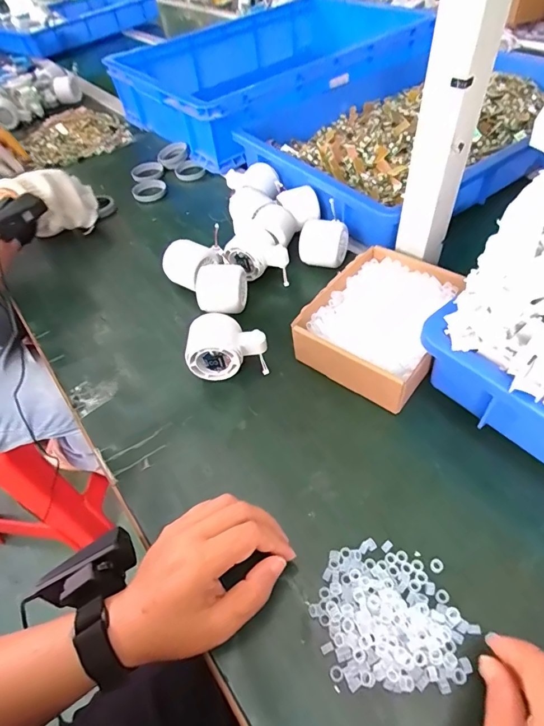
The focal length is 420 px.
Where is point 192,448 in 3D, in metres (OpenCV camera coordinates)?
(-0.078, 0.085, 0.412)

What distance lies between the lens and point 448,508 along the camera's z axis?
35.5cm

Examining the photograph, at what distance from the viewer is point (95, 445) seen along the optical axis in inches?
16.27

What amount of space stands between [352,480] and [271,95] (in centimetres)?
67.2

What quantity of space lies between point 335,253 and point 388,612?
402 millimetres

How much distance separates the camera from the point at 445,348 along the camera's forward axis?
35.9 cm

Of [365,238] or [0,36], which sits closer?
[365,238]

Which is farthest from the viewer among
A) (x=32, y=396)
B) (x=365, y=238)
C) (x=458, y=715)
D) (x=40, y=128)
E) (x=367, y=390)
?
(x=40, y=128)

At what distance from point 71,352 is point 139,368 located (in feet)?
0.31

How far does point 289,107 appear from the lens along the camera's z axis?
29.80 inches

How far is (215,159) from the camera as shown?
75.2 centimetres

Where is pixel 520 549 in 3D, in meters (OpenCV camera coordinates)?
(0.196, 0.147, 0.329)

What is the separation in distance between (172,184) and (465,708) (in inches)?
31.04

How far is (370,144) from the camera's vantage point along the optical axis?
2.299ft

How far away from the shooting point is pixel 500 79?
0.74 m

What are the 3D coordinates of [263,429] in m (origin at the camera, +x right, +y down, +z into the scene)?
(-0.009, 0.068, 0.423)

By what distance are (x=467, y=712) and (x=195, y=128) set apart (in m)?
0.90

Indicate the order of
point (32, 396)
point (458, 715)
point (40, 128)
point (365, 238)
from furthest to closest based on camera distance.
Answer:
point (40, 128)
point (32, 396)
point (365, 238)
point (458, 715)

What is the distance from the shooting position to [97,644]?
288 millimetres

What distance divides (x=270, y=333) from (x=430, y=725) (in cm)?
43.5

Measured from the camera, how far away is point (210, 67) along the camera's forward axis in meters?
1.05

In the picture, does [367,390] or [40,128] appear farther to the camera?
[40,128]

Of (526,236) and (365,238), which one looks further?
(365,238)
